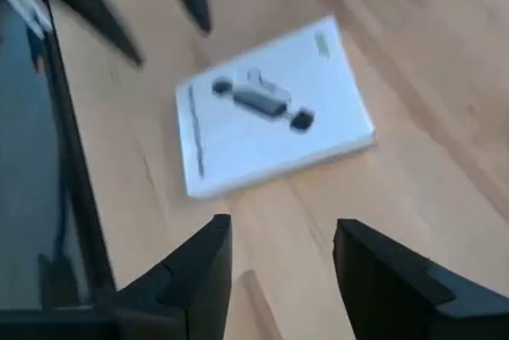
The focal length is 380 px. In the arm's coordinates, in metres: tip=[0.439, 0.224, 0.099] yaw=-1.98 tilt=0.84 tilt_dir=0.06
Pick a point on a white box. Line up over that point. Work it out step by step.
White box: at (274, 116)
Going straight down, the gripper lands at: (363, 262)
Offset right in the picture ≈ -0.041 m
Offset up in the picture ≈ 0.086 m
Picture right, in the arm's axes = (cos(yaw), sin(yaw)) = (cos(-1.98), sin(-1.98)) = (-0.398, -0.917)
Picture up, in the arm's axes = (-sin(yaw), cos(yaw)) = (0.917, -0.398)
Move = offset right × picture right + offset up × picture up = -0.041 × (-0.398, -0.917) + 0.086 × (0.917, -0.398) = (0.095, 0.003) m
New position = tip + move = (0.439, 0.224) + (0.095, 0.003) = (0.534, 0.227) m
Distance to move = √(0.095² + 0.003²) = 0.095 m
Already lined up (within 0.02 m)? 0.095 ≥ 0.02, so no
